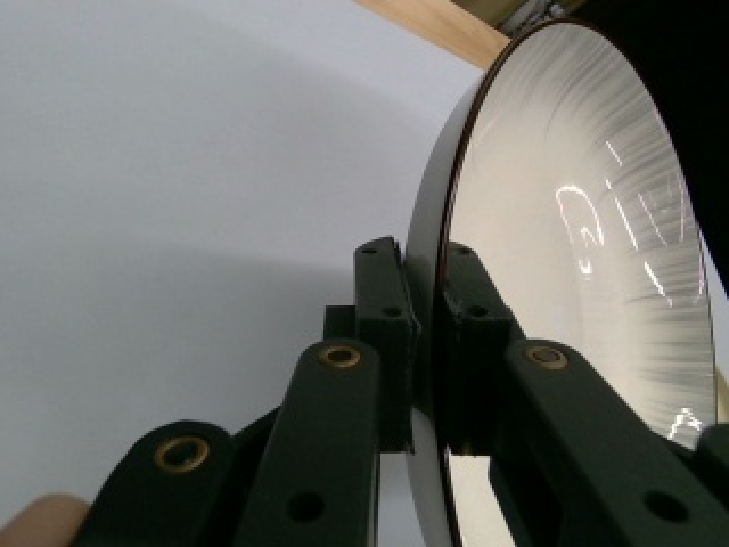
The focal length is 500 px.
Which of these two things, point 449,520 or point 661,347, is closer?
point 449,520

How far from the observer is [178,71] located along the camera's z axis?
206mm

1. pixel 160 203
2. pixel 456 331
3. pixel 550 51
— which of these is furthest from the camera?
pixel 160 203

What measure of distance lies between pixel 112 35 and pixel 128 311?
0.367ft

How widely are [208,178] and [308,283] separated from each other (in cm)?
5.9

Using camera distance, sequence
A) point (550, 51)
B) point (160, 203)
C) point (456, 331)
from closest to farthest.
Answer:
point (456, 331) < point (550, 51) < point (160, 203)

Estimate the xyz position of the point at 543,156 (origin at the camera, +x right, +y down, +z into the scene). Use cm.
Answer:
(6.4, -4.2, 17.7)

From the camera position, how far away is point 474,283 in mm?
89

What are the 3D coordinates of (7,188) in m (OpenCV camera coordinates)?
(-0.109, -0.026, 0.150)

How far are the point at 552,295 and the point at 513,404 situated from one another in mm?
132

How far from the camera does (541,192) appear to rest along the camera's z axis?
0.182 metres

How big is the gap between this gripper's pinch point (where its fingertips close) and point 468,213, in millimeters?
64

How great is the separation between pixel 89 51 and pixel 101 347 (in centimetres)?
11.2

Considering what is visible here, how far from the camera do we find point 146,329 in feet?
0.532

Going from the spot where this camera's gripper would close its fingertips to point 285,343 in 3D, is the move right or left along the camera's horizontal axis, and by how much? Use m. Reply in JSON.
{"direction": "left", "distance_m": 0.040}

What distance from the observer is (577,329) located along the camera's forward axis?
19.7cm

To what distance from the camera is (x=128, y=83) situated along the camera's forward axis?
18.9cm

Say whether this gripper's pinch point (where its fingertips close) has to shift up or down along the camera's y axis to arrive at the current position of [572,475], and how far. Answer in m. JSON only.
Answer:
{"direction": "down", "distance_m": 0.020}

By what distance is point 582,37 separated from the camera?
0.511 ft

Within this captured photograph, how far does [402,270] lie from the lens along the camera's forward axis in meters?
0.100

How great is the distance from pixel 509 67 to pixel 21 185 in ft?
0.504

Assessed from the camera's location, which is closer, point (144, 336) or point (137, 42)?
point (144, 336)

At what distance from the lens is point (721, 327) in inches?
21.34

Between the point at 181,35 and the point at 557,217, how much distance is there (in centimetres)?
17.5

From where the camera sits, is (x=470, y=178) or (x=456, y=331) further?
(x=470, y=178)

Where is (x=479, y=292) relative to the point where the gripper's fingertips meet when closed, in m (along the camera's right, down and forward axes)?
(0.011, 0.001, -0.025)

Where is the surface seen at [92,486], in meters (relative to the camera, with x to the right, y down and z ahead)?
(-0.077, 0.060, 0.138)
